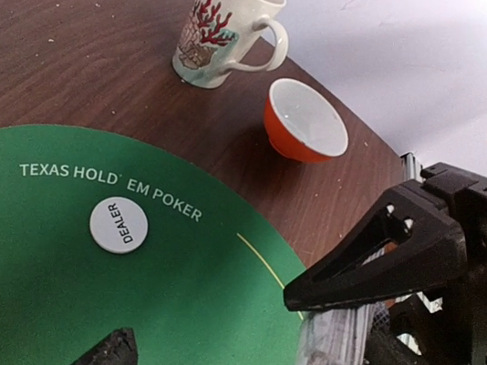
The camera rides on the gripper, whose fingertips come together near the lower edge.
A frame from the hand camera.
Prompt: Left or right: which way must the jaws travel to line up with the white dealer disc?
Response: Left.

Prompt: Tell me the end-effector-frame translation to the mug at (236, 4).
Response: Left: 1.7 centimetres; up: 14.4 centimetres; forward: 25.0 centimetres.

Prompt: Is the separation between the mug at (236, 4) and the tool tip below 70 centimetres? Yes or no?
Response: Yes.

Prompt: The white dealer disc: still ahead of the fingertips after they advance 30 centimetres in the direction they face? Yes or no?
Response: No.

